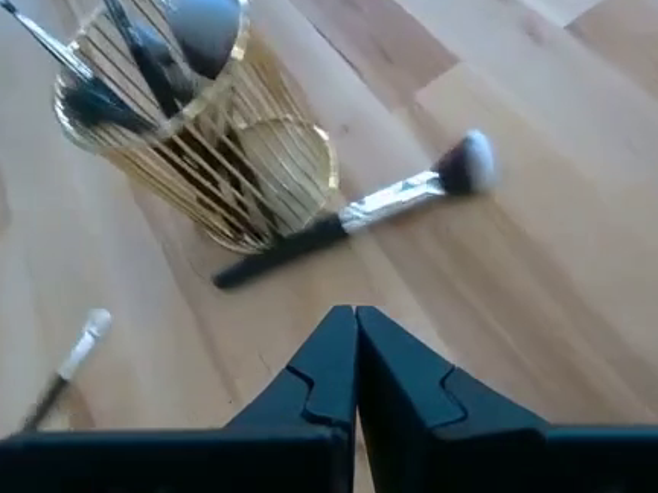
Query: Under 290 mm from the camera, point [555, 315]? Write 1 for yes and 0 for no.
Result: 1
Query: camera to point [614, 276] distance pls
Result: 191 mm.
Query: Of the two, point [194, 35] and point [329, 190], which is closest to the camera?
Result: Point [194, 35].
